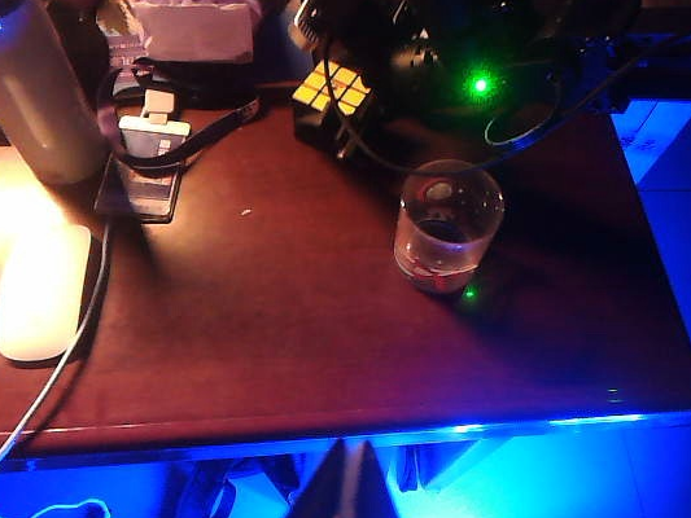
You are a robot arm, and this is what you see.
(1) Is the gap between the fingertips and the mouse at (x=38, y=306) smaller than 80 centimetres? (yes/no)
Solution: Yes.
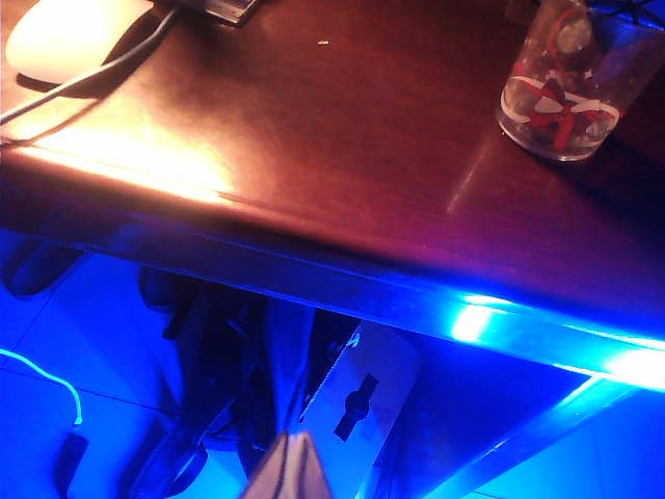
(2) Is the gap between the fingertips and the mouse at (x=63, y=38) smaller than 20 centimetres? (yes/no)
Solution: No.
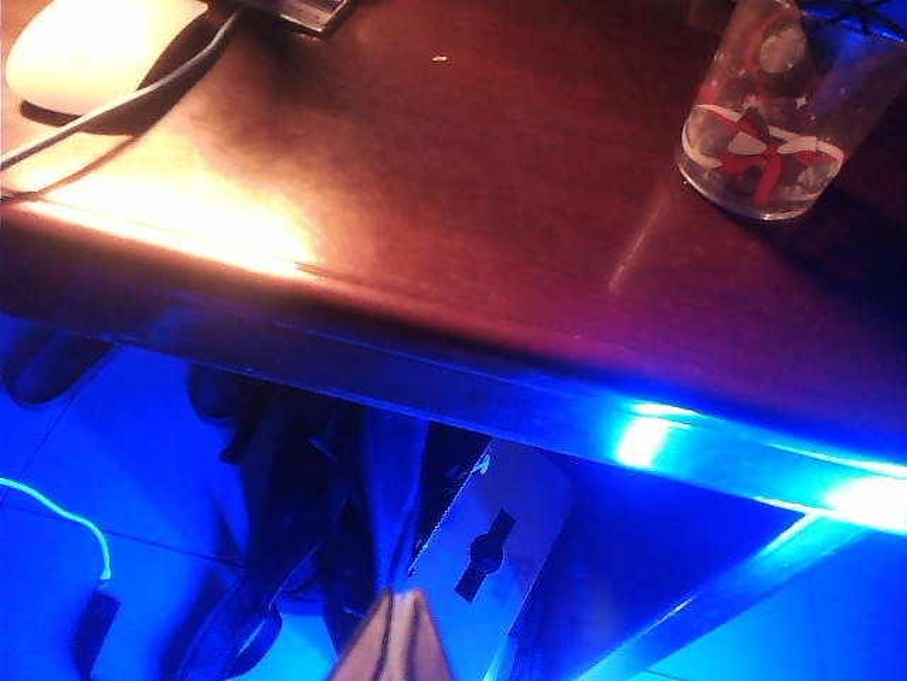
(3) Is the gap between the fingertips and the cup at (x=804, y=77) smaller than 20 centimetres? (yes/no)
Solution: No.
